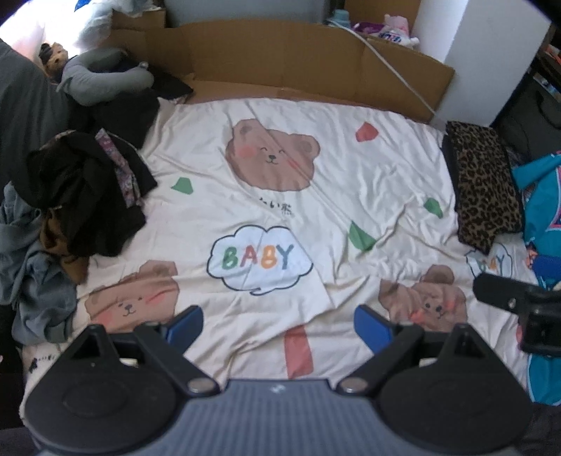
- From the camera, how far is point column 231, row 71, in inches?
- 25.5 inches, roughly.
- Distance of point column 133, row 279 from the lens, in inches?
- About 16.7 inches from the camera.
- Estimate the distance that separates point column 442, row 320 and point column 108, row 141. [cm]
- About 73.7 centimeters apart.
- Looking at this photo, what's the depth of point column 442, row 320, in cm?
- Depth: 39.8 centimeters.
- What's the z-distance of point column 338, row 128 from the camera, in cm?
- It's about 54.2 centimeters away.
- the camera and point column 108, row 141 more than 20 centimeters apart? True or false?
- True
